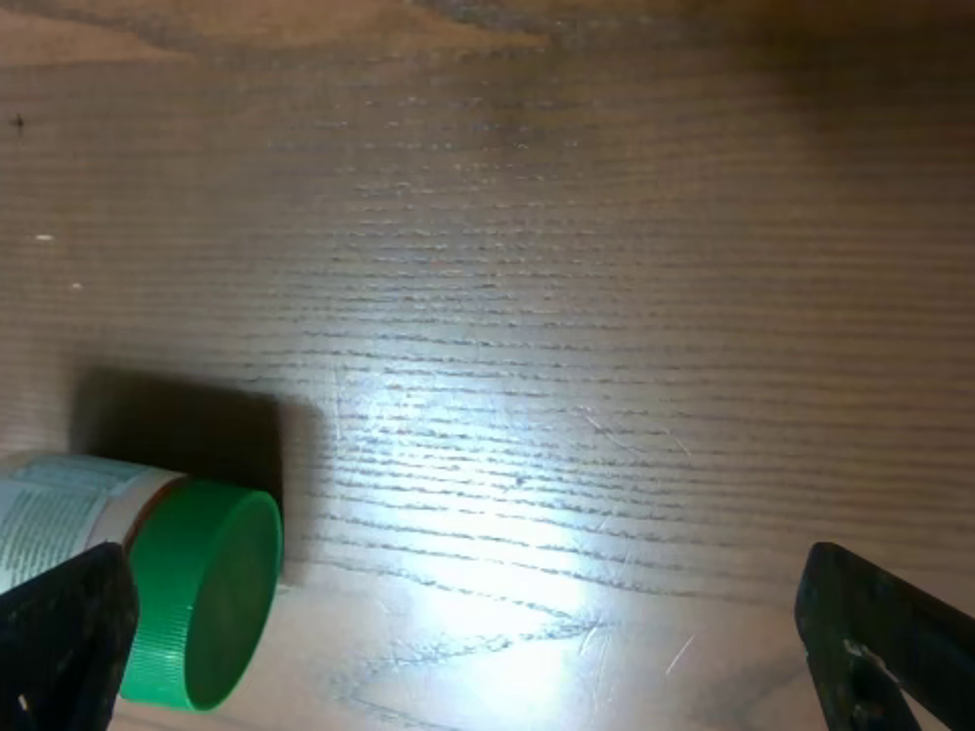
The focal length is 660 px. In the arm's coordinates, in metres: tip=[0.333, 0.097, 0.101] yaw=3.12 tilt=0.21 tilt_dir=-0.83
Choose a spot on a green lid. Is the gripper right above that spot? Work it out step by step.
Green lid: at (208, 545)
Where the gripper would land: (512, 377)
Gap right in the picture ≈ -0.081 m
Gap up in the picture ≈ -0.040 m
Picture right, in the arm's axes = (cos(yaw), sin(yaw)) = (cos(3.12), sin(3.12)) = (-1.000, 0.022)
Picture up, in the arm's axes = (-sin(yaw), cos(yaw)) = (-0.022, -1.000)
Move = gap right × picture right + gap up × picture up = -0.081 × (-1.000, 0.022) + (-0.040) × (-0.022, -1.000) = (0.082, 0.038) m
New position = tip + move = (0.333, 0.097) + (0.082, 0.038) = (0.415, 0.135) m
Distance to move = √(0.082² + 0.038²) = 0.090 m
Lined up (within 0.02 m)? 0.090 ≥ 0.02, so no
